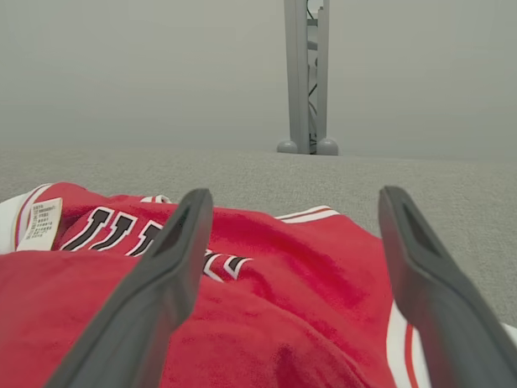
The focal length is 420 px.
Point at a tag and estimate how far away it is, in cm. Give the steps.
Pixel: (41, 233)
Edges: (33, 249), (50, 200)
Span in pixels = sqrt((50 - 33)**2 + (249 - 200)**2) = 52 px
Actual span ~ 2.8 cm
Depth = focal length * actual span / span in pixels = 420 * 2.8 / 52 = 22.6 cm
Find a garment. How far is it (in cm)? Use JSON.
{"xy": [295, 350], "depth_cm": 13.9}
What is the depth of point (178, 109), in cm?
77.3
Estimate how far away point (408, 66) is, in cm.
68.6
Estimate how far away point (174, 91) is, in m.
0.76
